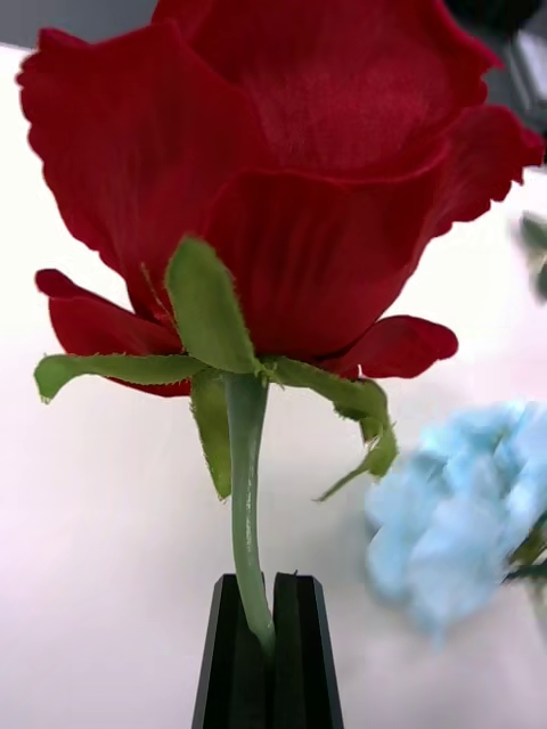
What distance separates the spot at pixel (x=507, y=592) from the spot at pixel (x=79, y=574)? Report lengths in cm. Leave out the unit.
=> 28.5
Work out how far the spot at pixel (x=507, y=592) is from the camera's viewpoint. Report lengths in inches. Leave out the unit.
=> 12.4
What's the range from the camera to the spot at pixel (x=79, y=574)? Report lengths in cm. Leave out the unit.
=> 22.6
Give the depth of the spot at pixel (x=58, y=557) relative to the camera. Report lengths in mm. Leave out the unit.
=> 225
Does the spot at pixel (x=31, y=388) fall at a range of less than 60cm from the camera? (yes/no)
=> Yes.
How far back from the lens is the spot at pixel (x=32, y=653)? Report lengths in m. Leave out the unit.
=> 0.209
